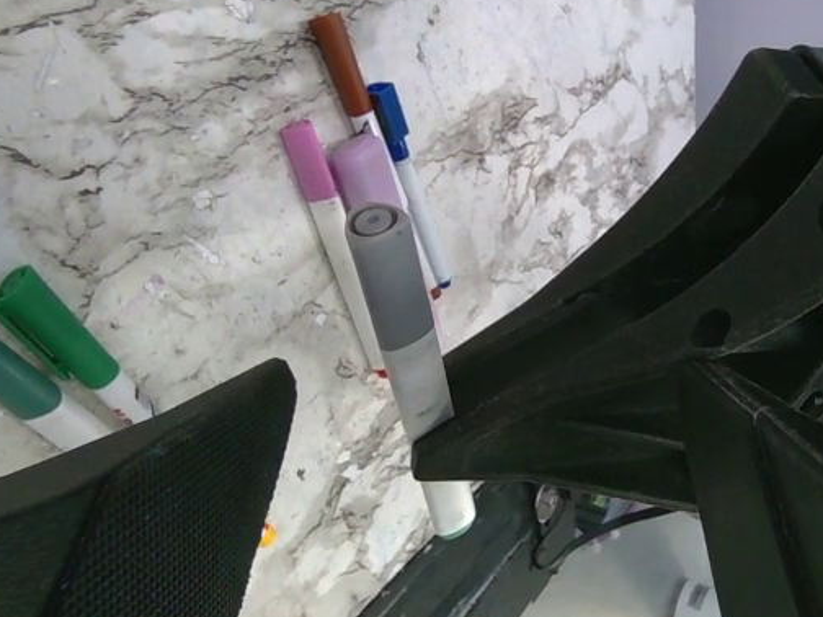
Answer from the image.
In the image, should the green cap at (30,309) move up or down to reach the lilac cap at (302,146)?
up

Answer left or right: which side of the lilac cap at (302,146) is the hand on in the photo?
right

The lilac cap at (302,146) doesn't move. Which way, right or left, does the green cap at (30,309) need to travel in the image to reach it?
right

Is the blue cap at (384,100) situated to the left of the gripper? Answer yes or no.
yes

